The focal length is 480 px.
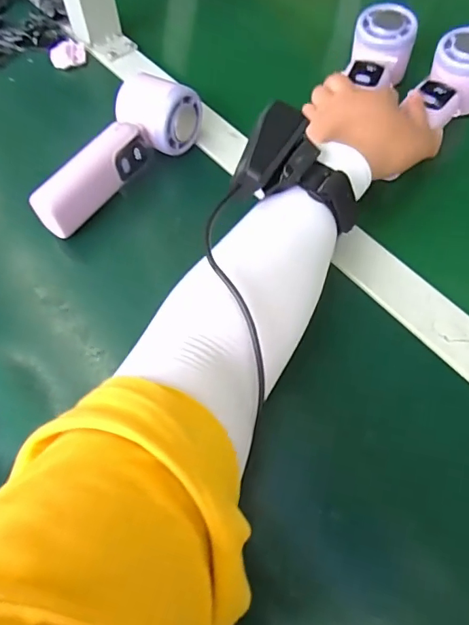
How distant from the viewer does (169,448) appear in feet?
0.64

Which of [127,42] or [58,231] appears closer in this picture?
[58,231]

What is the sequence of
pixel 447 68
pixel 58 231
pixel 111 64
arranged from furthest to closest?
pixel 111 64 > pixel 447 68 > pixel 58 231

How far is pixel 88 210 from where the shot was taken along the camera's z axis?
38.7 centimetres

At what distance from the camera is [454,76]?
1.414 ft

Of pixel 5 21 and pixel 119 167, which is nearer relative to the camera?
pixel 119 167

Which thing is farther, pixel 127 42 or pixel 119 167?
pixel 127 42

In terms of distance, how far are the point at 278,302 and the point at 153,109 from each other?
219 mm

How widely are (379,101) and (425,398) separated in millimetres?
235

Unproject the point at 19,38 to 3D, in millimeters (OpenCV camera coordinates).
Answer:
(-238, -304, 534)

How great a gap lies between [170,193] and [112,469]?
314mm

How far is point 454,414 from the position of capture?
12.42 inches

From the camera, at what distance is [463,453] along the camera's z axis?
0.30 m

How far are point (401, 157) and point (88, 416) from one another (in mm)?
295

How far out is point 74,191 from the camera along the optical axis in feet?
1.19

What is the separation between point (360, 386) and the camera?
1.079ft

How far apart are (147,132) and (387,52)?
240 mm

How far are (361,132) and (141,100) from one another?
18.2 cm

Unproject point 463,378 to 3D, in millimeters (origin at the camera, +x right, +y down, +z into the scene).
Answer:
(153, 44, 321)

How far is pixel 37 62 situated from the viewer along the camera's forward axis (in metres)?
0.52

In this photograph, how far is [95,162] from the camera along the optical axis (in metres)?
0.37

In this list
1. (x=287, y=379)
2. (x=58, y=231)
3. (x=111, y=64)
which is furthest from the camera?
(x=111, y=64)

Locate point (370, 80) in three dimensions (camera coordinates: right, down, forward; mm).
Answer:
(126, -215, 446)
